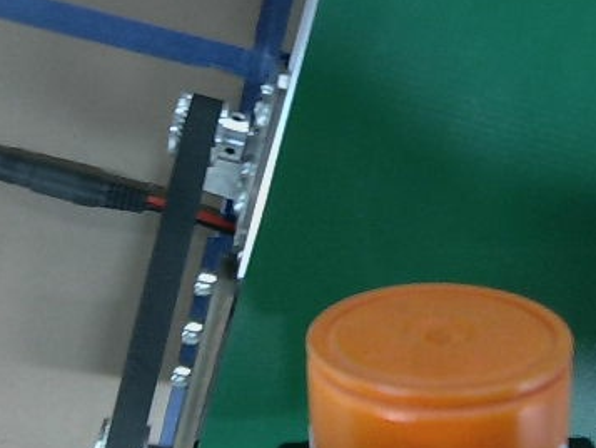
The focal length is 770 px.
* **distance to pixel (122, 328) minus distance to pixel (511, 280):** 71 millimetres.
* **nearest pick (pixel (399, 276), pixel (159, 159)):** Pixel (399, 276).
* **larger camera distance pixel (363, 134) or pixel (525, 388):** Pixel (363, 134).
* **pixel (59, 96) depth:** 266 millimetres.
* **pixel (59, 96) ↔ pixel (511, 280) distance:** 159 millimetres.
